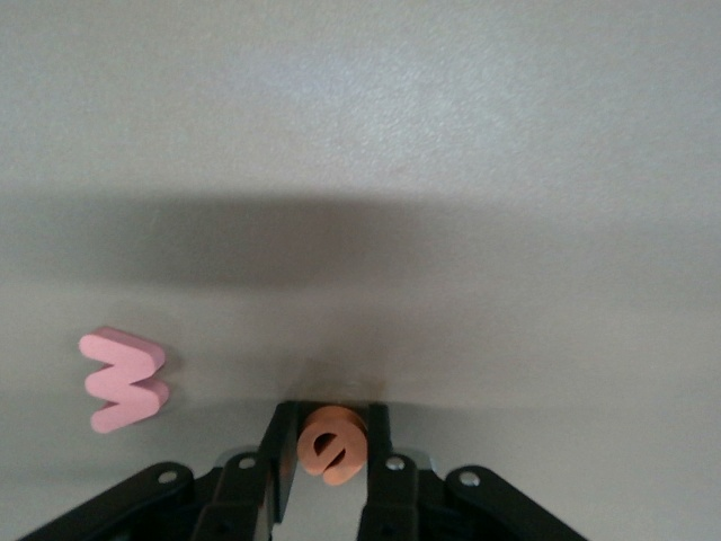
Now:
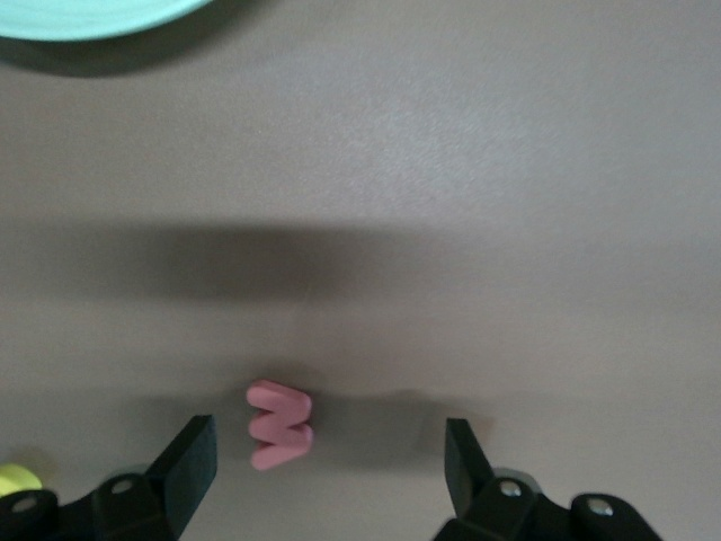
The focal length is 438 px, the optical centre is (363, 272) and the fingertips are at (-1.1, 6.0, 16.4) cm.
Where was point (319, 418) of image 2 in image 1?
[178, 377]
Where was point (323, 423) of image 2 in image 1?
[184, 382]
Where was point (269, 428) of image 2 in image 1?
[109, 384]
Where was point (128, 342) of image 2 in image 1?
out of view
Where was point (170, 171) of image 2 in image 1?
out of view
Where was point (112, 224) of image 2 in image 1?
out of view
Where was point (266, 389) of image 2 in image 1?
[106, 338]
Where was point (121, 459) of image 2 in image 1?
out of view
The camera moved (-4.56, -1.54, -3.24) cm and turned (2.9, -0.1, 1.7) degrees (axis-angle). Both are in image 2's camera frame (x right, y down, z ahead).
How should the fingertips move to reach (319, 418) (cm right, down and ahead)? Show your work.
In image 1: (178, 377)
Lens distortion: small
Corrected for the turn = (178, 377) rotated by (-2.9, 0.1, -1.7) degrees = (180, 406)
Disparity in x = 180 - 319 = -139 px
Pixels from centre = 180 - 363 = -183 px
Depth = (focal length * move right - pixels from centre * move ahead) / disparity = (438 * (-4.56) - (-183) * (-3.24)) / (-139) = (-1997.28 - 592.92) / (-139) = -2590.2 / (-139) = 18.6 cm
Right of the camera = (x - centre x) * depth / focal length = (319 - 363) * 18.6 / 438 = -1.9 cm
Down from the camera = (y - centre y) * depth / focal length = (418 - 272) * 18.6 / 438 = 6.2 cm
Offset = (right, down, depth) - fingertips = (-1.9, 6.2, 18.6) - (-1.1, 6.0, 16.4) = (-0.8, 0.2, 2.2) cm
Is that point where the fingertips would close? no
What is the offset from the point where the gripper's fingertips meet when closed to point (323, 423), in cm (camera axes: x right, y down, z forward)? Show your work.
In image 1: (184, 382)
Lens distortion: small
Corrected for the turn = (184, 382) rotated by (-2.9, 0.1, -1.7) degrees = (186, 411)
Disparity in x = 186 - 323 = -137 px
Pixels from centre = 186 - 363 = -177 px
Depth = (focal length * move right - pixels from centre * move ahead) / disparity = (438 * (-4.56) - (-177) * (-3.24)) / (-137) = (-1997.28 - 573.48) / (-137) = -2570.76 / (-137) = 18.8 cm
Right of the camera = (x - centre x) * depth / focal length = (323 - 363) * 18.8 / 438 = -1.7 cm
Down from the camera = (y - centre y) * depth / focal length = (423 - 272) * 18.8 / 438 = 6.5 cm
Offset = (right, down, depth) - fingertips = (-1.7, 6.5, 18.8) - (-1.1, 6.0, 16.4) = (-0.6, 0.5, 2.4) cm
Is that point where the fingertips would close? no
